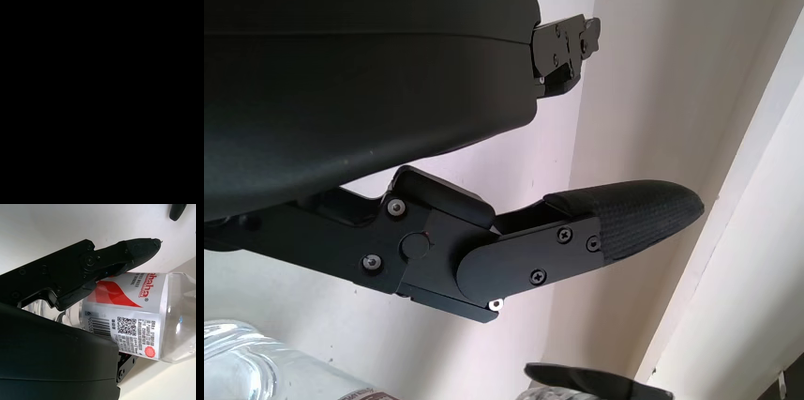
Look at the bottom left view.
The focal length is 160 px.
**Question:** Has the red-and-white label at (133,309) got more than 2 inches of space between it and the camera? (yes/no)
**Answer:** yes

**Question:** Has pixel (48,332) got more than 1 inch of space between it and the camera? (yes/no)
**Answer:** yes

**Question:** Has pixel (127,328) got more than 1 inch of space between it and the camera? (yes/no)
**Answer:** yes

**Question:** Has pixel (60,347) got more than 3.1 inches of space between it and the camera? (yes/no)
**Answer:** no

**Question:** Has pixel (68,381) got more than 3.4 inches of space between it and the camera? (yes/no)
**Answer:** no

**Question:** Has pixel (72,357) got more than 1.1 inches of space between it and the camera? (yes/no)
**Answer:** yes

